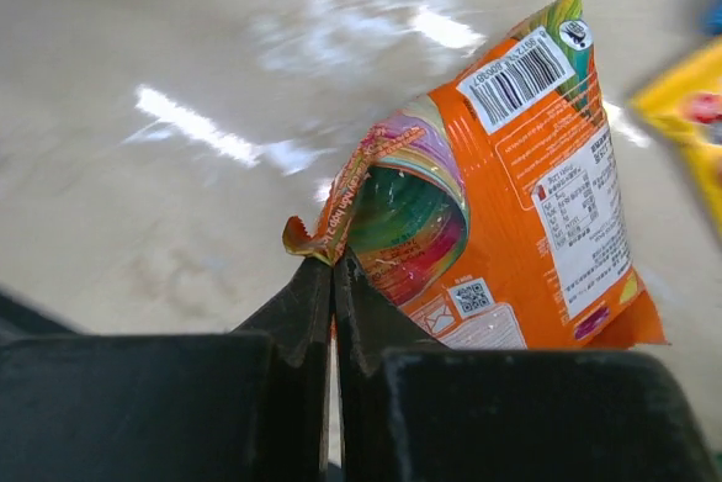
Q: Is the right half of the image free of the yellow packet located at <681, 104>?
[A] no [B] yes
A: A
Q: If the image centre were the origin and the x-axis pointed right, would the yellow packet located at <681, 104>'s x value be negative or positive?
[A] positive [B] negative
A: A
